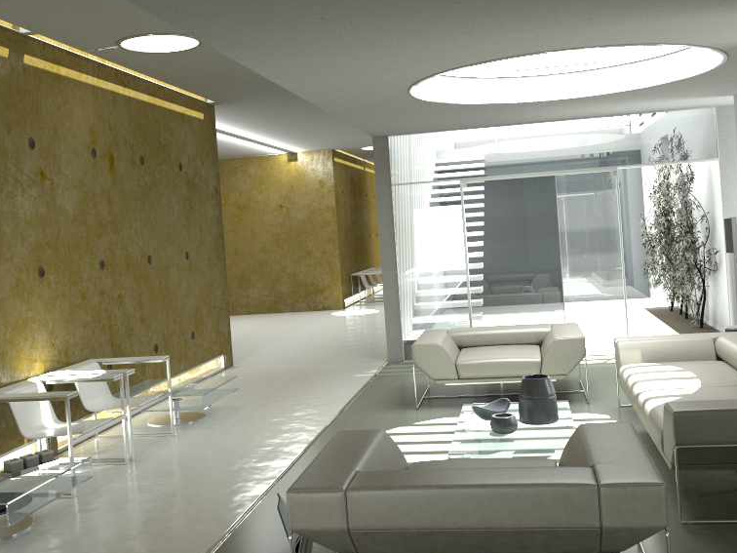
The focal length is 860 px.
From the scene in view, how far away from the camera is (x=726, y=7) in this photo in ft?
15.8

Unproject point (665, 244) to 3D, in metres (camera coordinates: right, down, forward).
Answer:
(3.95, -0.43, 11.50)

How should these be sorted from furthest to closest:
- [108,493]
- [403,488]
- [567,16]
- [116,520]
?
[108,493]
[116,520]
[567,16]
[403,488]

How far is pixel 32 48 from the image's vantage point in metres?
6.77

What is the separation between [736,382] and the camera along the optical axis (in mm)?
5732

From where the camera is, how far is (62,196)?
7.12m

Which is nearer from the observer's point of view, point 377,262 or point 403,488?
point 403,488

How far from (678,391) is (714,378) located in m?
0.48

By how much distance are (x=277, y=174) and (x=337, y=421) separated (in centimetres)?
1115

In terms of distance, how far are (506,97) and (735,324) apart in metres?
3.12

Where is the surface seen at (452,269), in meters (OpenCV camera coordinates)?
(1.00, -0.08, 10.22)

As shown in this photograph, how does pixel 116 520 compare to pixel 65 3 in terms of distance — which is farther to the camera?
pixel 65 3

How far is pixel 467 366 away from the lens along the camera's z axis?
24.5 ft

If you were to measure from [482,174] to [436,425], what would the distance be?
13.2ft

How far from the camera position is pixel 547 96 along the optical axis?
808 cm

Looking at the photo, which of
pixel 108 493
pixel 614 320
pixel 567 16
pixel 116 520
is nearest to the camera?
pixel 567 16

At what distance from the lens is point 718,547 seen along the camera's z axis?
13.4 ft

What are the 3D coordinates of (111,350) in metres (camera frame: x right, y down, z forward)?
(-2.32, 0.67, 7.83)

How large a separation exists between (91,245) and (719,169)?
6.74 metres

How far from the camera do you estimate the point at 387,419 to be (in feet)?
23.9

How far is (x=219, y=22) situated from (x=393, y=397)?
4.68 metres

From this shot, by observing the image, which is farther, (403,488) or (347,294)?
(347,294)

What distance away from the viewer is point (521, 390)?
5949 mm
